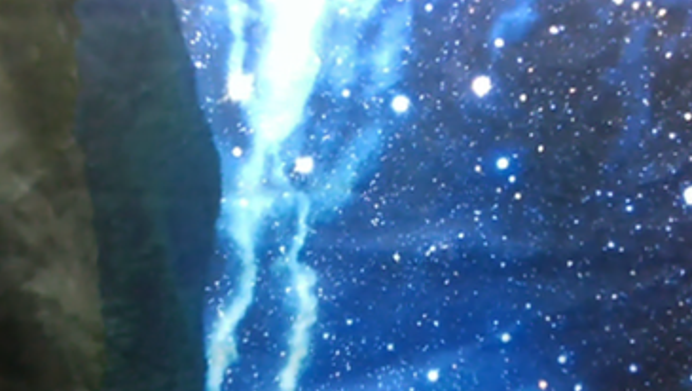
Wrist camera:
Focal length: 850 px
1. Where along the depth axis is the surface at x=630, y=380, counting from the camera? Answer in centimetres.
42.7 cm.
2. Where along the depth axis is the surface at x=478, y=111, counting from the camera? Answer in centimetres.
42.7 cm.
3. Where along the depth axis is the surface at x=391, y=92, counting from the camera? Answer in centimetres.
42.8 cm.
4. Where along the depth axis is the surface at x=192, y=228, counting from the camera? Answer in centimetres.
43.3 cm.
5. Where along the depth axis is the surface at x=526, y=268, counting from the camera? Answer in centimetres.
42.8 cm.
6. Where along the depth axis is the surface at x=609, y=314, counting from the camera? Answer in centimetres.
42.7 cm.
